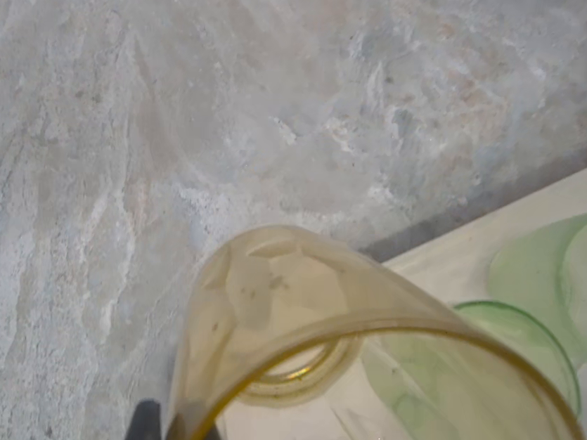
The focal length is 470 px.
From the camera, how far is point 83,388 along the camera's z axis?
0.297 m

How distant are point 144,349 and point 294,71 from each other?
0.207 meters

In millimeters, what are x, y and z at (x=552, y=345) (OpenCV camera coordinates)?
(112, 51, 260)

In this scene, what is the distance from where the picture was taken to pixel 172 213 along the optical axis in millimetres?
317

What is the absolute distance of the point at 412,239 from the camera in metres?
0.341

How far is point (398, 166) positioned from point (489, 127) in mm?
67

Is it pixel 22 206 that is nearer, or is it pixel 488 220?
pixel 22 206

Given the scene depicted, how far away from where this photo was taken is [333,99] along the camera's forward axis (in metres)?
0.343

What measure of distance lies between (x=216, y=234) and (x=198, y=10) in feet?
0.513

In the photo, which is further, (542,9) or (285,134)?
(542,9)

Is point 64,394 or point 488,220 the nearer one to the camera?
point 64,394

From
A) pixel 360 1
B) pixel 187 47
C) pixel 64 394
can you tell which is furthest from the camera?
pixel 360 1

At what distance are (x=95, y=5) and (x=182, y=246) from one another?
18.3 centimetres

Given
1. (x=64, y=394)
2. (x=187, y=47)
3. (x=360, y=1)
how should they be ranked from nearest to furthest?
(x=64, y=394) < (x=187, y=47) < (x=360, y=1)

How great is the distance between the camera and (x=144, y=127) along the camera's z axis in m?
0.319

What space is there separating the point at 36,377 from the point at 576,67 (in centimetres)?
41.4

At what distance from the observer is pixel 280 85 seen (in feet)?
1.107

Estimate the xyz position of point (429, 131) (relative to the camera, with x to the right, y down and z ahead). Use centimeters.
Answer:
(8.9, -5.9, 35.1)

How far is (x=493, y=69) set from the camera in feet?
1.188

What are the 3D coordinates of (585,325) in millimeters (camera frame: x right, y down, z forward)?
(127, 41, 261)

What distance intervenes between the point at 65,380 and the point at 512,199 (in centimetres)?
31.2

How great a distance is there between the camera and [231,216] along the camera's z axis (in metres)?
0.323

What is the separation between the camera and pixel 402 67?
1.157ft
